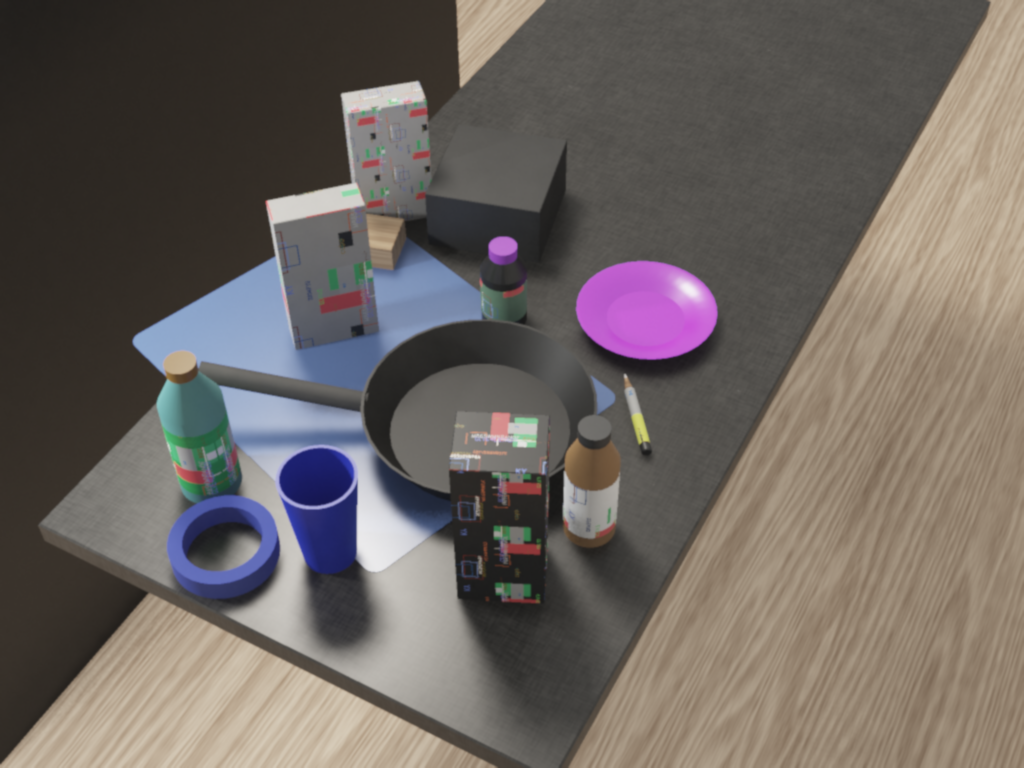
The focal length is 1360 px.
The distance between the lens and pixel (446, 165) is 1.6 m.
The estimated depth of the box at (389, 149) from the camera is 1.6 m.
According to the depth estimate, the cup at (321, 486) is 1.3 m from the camera.
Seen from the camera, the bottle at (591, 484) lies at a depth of 1.2 m.
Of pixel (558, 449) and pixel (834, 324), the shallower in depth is pixel (558, 449).
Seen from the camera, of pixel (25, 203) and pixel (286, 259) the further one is pixel (25, 203).
